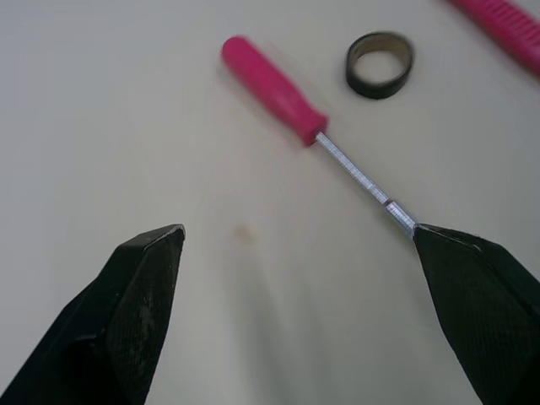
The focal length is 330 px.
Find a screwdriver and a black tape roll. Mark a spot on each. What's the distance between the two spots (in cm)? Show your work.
Screwdriver: at (484, 294), depth ≈ 6.7 cm
Black tape roll: at (391, 42), depth ≈ 19.6 cm
Difference across the image ≈ 11.8 cm
Depth difference = 19.6 - 6.7 = 12.9 cm
Straight-line distance = sqrt(difference across the image^2 + depth difference^2) = sqrt(11.8^2 + 12.9^2) = 17.5 cm
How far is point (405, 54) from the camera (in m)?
0.19
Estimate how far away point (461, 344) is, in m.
0.08
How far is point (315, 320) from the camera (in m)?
0.16
